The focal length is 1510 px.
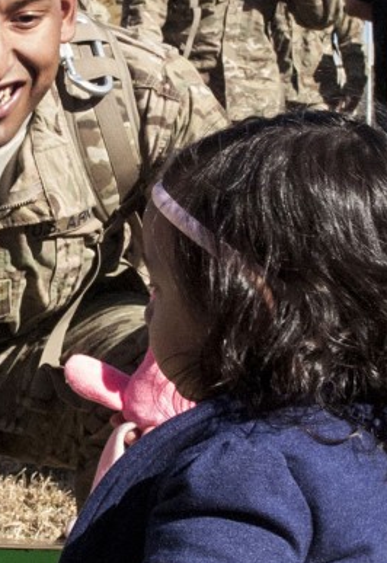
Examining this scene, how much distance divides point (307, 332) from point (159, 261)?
197 mm

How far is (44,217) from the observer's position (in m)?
2.73

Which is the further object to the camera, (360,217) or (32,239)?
(32,239)

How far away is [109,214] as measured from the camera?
2.95 meters

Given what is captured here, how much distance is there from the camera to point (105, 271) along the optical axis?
3143 millimetres

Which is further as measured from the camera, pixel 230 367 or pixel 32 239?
pixel 32 239

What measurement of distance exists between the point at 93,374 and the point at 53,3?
0.76 m

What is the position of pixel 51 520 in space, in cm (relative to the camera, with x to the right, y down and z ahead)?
(-40, 67, 420)

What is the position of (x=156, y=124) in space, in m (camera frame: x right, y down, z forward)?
(-0.07, -0.30, 2.90)

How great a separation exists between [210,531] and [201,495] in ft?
0.12

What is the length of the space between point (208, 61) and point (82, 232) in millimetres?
4199

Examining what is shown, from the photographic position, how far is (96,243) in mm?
2934

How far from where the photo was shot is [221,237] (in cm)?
148

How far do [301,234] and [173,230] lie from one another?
0.50ft

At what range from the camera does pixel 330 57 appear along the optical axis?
7.62 m

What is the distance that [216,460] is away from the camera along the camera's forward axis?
1.38 meters

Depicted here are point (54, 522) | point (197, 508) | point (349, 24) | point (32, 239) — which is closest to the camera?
point (197, 508)

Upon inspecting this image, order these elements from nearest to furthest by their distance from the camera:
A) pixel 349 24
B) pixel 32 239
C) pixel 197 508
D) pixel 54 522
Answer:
1. pixel 197 508
2. pixel 32 239
3. pixel 54 522
4. pixel 349 24

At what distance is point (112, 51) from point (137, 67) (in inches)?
2.3

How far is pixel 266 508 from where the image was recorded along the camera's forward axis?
1.34 metres

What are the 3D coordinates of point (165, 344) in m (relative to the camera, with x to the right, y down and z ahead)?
(-0.03, 0.06, 1.56)

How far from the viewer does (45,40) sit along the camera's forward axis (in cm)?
256

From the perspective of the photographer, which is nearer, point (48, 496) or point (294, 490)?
point (294, 490)
